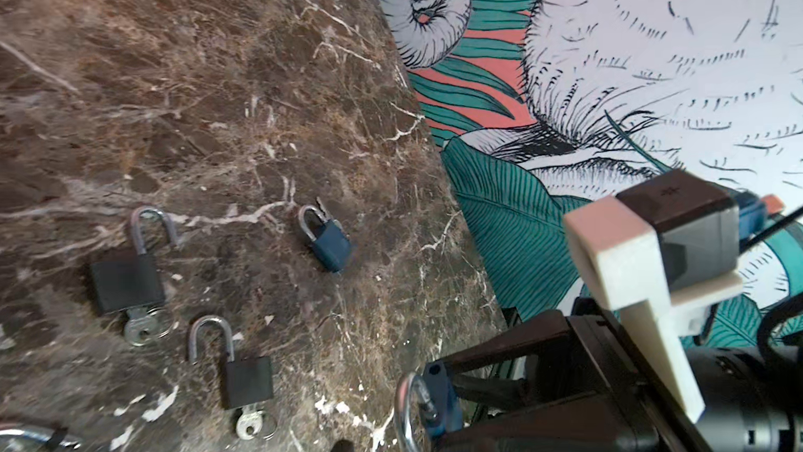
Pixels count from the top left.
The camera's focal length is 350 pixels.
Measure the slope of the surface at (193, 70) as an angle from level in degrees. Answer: Approx. 0 degrees.
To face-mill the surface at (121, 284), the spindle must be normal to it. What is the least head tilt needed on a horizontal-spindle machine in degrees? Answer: Approx. 87 degrees.
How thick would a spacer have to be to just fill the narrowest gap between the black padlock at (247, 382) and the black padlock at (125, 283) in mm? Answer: Approx. 23 millimetres.
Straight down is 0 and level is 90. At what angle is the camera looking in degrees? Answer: Approx. 59 degrees.
